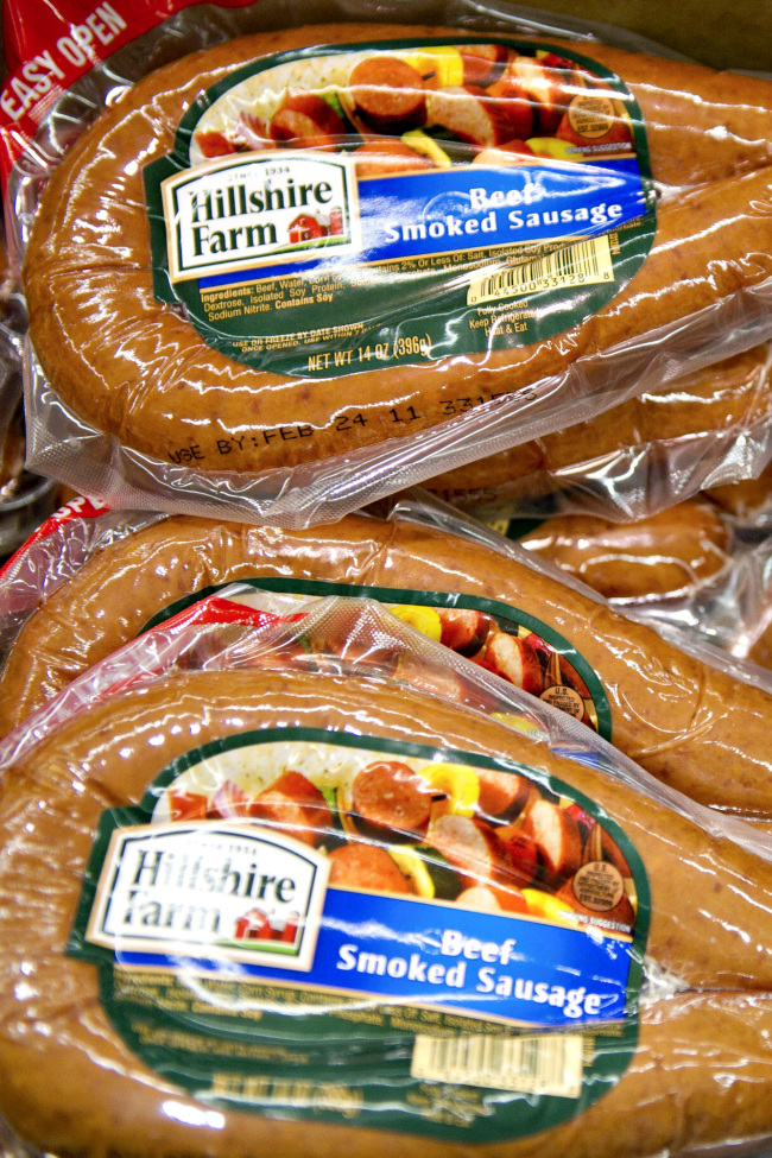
| distance the brand label seen at (x=367, y=932) to the hillshire farm logo seen at (x=212, y=894) | 0.037 metres |
| est. length of the brand label seen at (x=367, y=932) | 0.129 metres |
| the hillshire farm logo seen at (x=212, y=894) actual length | 0.052 metres |
